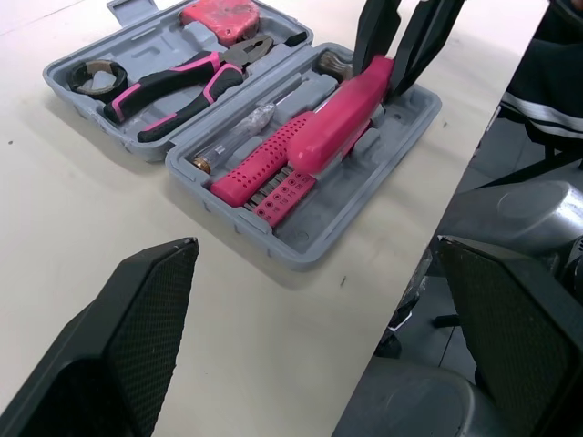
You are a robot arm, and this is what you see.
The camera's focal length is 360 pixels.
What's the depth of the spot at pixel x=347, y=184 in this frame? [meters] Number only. 0.241
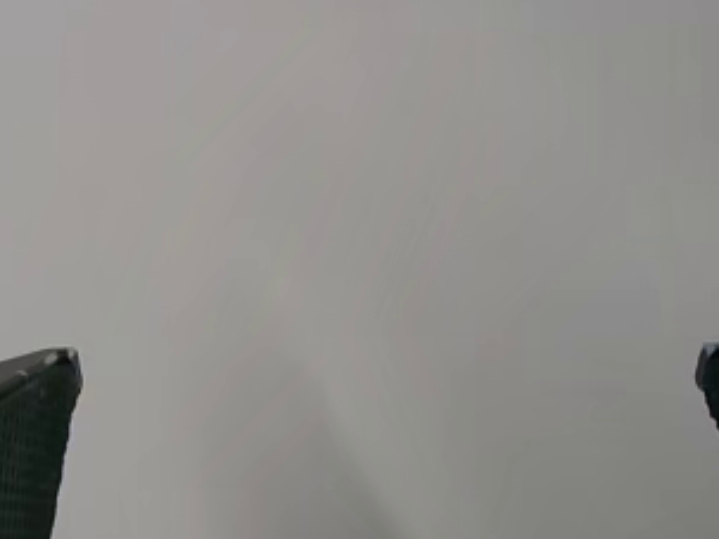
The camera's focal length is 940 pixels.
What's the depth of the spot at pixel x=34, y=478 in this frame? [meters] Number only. 0.086
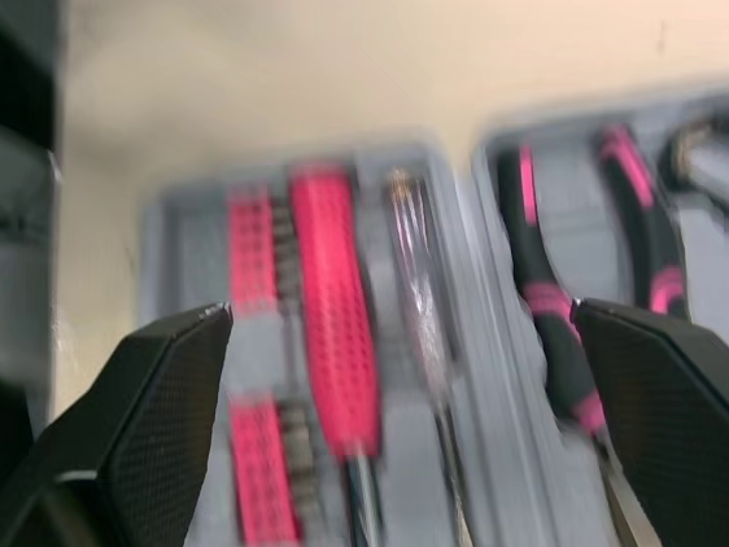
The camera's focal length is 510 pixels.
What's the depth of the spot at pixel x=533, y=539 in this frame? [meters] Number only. 0.148
